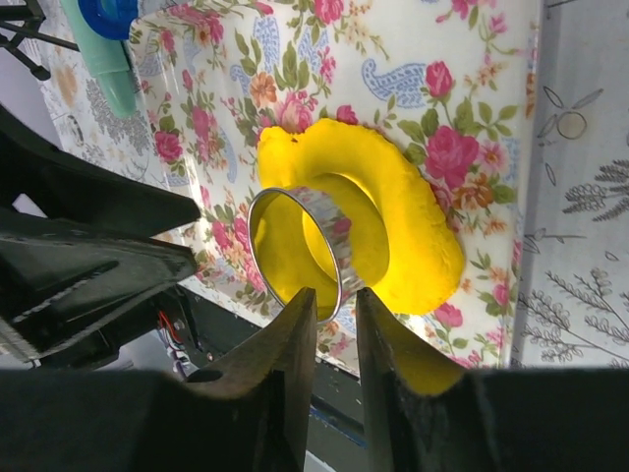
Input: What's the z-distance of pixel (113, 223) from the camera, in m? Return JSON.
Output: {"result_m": 0.245}
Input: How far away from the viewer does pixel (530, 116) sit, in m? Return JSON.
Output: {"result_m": 0.145}
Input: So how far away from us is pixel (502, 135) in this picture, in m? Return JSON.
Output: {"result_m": 0.155}
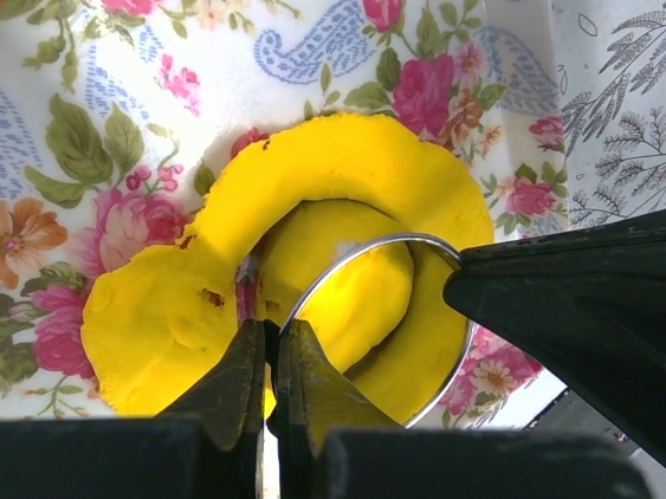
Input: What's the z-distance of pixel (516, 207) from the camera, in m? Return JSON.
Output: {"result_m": 0.202}
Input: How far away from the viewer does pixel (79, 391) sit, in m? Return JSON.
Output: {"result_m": 0.142}
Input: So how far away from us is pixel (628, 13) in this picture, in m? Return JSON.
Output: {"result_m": 0.193}
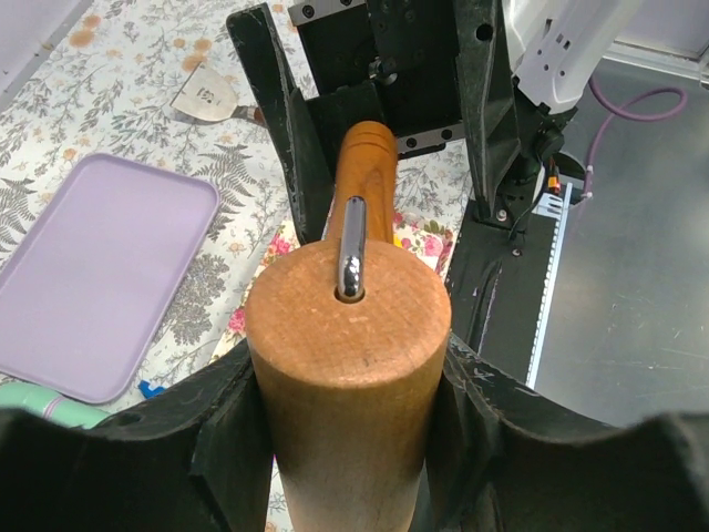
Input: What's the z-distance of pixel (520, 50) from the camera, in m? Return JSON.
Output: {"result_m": 0.362}
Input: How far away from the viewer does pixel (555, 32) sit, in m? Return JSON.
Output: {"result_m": 0.463}
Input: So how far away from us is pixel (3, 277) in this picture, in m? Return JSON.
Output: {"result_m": 0.606}
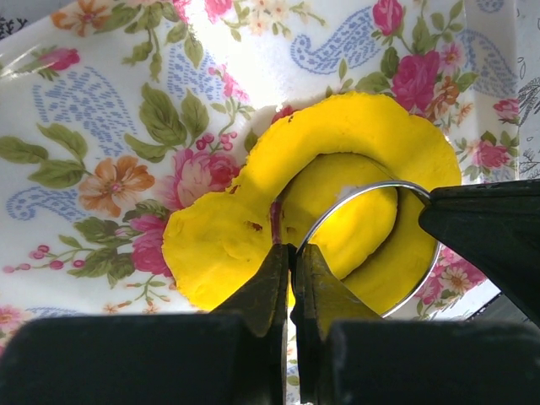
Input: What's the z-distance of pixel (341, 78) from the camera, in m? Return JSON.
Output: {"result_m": 0.135}
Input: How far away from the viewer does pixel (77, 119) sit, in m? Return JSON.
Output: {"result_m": 0.118}
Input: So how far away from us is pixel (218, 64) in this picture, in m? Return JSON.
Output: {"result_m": 0.121}
